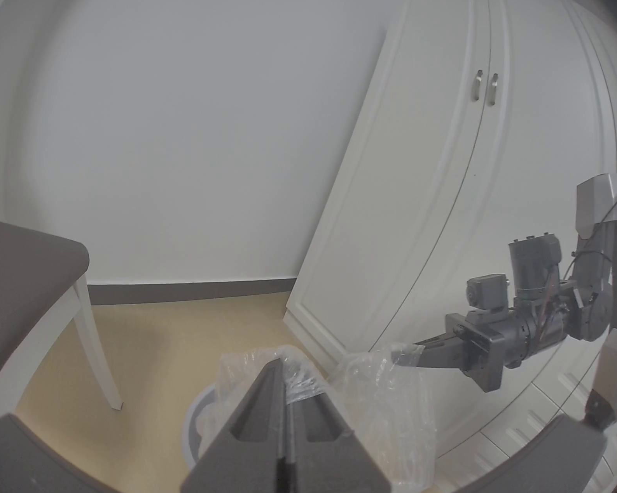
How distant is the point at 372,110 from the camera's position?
613mm

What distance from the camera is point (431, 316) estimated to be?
18.32 inches

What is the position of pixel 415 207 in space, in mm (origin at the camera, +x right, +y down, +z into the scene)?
(292, -109, 519)

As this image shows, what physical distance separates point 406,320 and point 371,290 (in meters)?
0.134

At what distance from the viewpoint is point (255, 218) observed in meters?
0.807

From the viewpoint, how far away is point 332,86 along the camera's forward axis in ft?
2.444

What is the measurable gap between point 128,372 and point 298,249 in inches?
35.15

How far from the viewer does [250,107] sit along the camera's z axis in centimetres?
59.6

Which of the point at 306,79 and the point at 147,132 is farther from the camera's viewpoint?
the point at 306,79

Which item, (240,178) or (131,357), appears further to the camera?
(240,178)

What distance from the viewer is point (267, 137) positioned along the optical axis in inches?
26.94

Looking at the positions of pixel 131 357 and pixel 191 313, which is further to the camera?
pixel 191 313

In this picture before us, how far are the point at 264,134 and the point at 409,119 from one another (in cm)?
48.5

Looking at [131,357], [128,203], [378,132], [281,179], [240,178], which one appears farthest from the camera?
[281,179]

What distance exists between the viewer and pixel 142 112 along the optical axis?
1.284 ft

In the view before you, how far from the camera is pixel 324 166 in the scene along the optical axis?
0.920 metres

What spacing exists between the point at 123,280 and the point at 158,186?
363mm

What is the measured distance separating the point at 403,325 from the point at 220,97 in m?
0.875

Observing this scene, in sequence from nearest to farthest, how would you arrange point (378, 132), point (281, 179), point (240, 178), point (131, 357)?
point (131, 357) → point (378, 132) → point (240, 178) → point (281, 179)

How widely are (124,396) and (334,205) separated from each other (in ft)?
2.840

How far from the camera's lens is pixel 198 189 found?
60.4 cm

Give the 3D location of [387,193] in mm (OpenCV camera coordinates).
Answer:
(236, -157, 578)

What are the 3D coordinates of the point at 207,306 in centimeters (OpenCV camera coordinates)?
(-42.8, 25.4, 76.1)
